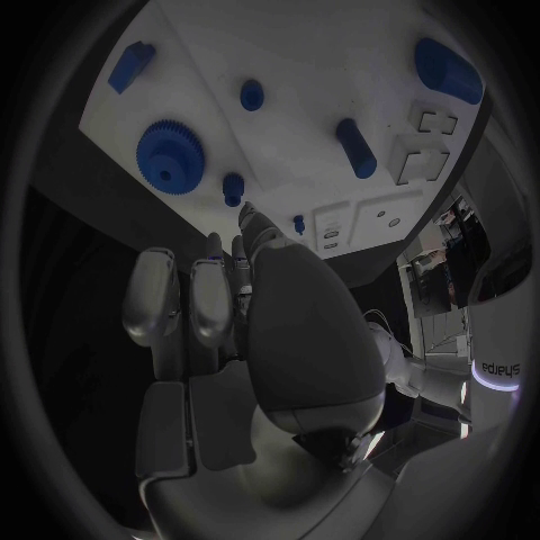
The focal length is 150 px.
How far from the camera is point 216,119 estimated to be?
8.9cm

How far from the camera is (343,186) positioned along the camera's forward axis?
0.16 metres

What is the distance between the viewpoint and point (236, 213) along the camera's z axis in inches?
7.28

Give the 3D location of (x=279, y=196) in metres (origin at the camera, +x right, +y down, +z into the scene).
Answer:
(0.015, -0.069, 0.168)

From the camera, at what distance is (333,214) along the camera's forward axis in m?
0.19

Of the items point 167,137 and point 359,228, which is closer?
point 167,137

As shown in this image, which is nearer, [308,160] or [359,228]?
[308,160]

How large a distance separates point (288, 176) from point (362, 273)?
502 millimetres

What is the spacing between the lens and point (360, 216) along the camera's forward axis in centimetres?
19.2

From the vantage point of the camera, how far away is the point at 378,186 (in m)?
0.15

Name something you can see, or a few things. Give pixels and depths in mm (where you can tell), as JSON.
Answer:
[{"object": "big blue cylinder", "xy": [449, 70]}, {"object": "blue gear", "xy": [170, 155], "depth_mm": 88}]

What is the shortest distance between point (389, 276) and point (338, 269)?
4.172ft

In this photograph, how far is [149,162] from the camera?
0.281 feet

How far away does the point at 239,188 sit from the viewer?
0.441 ft

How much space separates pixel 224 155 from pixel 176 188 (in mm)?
50

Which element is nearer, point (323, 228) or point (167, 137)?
point (167, 137)

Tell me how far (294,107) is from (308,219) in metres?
0.14

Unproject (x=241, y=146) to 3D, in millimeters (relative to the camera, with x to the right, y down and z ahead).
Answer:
(-19, -75, 100)
